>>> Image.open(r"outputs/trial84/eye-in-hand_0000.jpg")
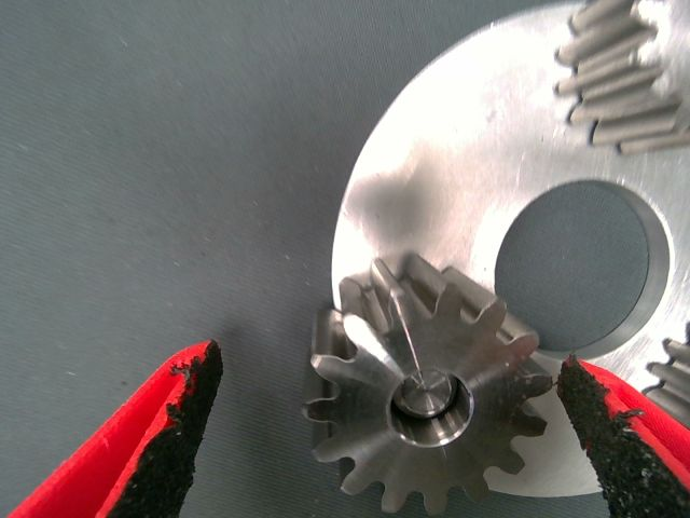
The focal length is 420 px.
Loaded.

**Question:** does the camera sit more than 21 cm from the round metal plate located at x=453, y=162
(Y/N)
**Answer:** N

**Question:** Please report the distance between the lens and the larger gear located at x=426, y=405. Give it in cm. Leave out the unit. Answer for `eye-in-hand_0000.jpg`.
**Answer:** 8.8

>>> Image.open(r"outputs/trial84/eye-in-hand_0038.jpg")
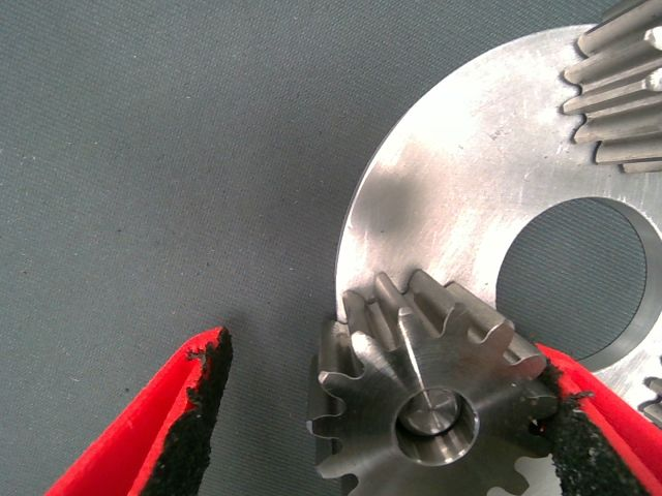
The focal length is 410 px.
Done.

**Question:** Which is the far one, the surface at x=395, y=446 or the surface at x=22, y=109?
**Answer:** surface at x=22, y=109

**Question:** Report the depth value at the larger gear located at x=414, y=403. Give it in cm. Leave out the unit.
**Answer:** 8.1

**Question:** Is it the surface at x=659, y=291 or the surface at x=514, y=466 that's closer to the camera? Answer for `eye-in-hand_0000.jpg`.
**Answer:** surface at x=514, y=466

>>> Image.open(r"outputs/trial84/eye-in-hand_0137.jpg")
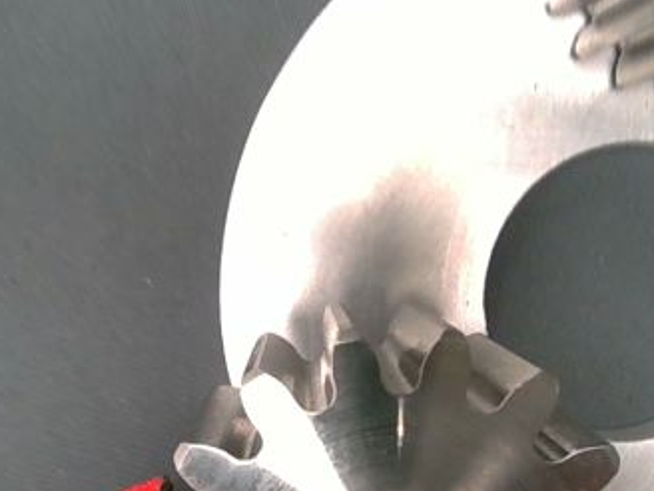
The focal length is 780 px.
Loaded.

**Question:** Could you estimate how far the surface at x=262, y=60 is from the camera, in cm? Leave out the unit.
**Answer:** 13.3

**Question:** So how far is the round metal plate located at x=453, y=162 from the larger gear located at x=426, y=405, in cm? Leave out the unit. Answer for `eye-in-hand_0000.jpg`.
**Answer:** 5.9

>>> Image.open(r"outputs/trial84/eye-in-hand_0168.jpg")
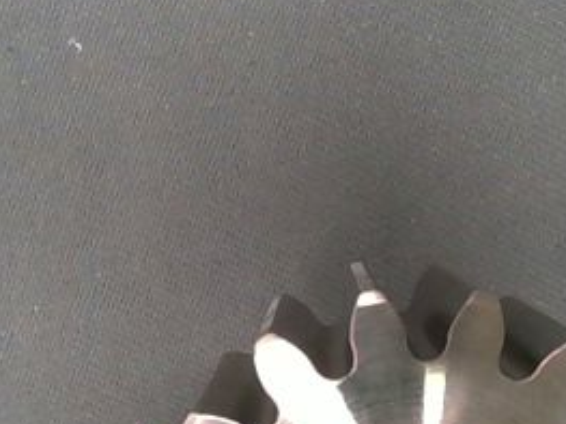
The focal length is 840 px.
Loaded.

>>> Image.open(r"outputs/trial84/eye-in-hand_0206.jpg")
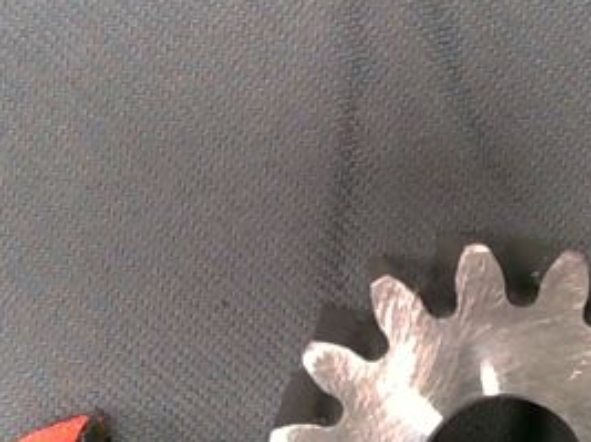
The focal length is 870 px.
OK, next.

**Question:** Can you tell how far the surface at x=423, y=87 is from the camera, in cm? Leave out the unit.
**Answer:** 9.9

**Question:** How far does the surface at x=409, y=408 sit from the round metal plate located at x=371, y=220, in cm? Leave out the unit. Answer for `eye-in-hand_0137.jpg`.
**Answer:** 5.9

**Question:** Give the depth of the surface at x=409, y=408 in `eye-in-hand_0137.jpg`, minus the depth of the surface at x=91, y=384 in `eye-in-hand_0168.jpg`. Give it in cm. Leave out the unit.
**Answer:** -6.8

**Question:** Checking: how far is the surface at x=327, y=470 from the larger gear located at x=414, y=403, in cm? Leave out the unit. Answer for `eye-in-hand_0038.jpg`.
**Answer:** 2.2

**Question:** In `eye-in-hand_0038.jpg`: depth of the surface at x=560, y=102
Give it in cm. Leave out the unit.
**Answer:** 10.0

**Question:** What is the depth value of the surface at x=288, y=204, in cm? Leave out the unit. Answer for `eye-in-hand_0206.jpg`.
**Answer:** 10.1

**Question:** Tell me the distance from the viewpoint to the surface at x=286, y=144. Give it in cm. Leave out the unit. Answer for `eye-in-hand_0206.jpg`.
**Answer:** 10.1

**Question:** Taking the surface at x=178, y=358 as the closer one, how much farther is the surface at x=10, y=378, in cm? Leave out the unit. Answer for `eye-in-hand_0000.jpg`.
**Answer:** 2.5

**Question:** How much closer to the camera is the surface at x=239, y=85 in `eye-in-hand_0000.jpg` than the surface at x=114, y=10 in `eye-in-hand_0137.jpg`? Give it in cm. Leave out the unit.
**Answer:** 2.6

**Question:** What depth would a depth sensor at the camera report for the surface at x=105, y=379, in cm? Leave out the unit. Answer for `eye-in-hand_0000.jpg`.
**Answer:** 11.5

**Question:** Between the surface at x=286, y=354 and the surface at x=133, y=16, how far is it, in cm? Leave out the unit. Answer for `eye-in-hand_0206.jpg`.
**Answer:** 4.3

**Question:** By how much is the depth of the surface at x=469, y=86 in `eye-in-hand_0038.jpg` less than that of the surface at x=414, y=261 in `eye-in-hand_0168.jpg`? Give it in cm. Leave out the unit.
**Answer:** 4.1

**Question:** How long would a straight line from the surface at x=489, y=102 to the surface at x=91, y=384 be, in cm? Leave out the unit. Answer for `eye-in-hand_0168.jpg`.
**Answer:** 8.1

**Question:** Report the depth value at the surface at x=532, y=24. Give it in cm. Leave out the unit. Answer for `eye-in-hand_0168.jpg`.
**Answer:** 13.8

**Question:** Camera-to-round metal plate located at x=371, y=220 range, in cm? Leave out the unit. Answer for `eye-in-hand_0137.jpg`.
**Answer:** 12.9

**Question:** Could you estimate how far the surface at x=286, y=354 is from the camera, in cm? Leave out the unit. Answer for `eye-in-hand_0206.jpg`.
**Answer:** 10.2

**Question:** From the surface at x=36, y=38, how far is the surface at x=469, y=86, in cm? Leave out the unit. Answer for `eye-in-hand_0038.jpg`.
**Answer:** 10.5

